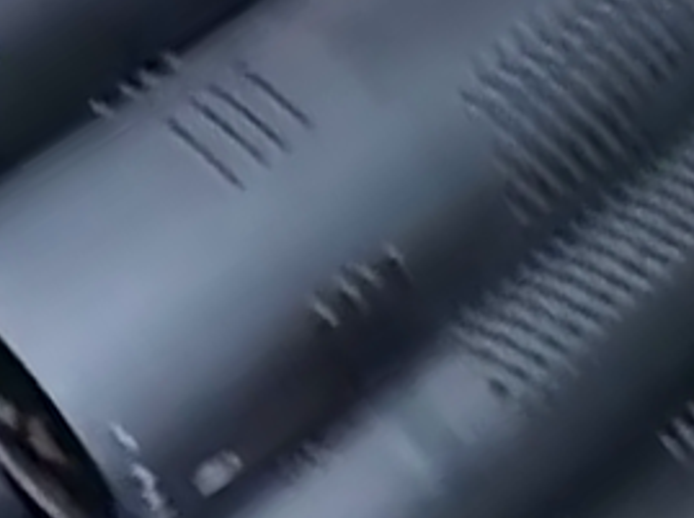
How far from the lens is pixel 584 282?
0.309m

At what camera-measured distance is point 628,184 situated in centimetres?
31.6

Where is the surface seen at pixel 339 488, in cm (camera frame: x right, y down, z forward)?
(-0.1, 3.7, 29.7)

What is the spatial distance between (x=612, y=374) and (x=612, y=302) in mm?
14

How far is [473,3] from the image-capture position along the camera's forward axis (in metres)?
0.280

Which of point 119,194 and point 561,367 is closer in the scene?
point 119,194

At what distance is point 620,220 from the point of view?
0.315m

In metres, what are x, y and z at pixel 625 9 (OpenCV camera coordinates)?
(0.043, -0.039, 0.284)

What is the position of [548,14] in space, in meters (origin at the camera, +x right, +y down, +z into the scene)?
(0.031, -0.037, 0.278)

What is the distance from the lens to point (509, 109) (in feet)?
0.905

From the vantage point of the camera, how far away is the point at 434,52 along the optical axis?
0.277 meters

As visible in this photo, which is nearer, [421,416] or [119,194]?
[119,194]

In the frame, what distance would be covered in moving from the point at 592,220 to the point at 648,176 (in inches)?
0.53

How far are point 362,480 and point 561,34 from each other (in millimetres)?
79

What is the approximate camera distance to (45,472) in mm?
277

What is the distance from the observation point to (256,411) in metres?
0.266

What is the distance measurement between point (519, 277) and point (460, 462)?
3.3 cm

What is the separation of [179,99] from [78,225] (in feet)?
0.076

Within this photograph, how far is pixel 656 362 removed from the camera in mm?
320

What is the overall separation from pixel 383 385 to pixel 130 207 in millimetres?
62
